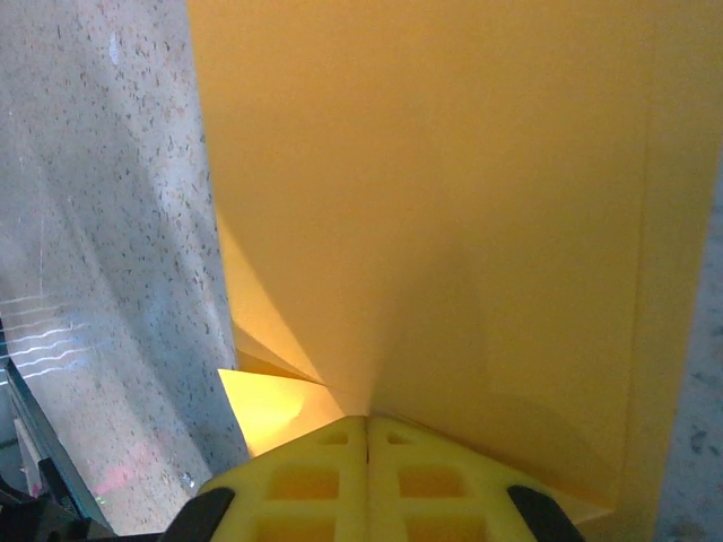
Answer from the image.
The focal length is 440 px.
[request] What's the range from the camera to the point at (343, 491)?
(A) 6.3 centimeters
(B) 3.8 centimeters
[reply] (A)
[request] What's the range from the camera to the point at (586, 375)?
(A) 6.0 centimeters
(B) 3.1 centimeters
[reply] (A)
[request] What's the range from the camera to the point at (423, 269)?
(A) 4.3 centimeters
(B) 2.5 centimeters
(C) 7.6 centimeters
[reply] (C)
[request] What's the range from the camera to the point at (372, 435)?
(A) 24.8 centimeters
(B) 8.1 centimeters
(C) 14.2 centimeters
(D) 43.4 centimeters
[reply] (B)
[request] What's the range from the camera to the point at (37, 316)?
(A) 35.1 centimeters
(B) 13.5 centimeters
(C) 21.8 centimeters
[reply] (A)
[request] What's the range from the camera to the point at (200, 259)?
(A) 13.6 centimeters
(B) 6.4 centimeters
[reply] (A)
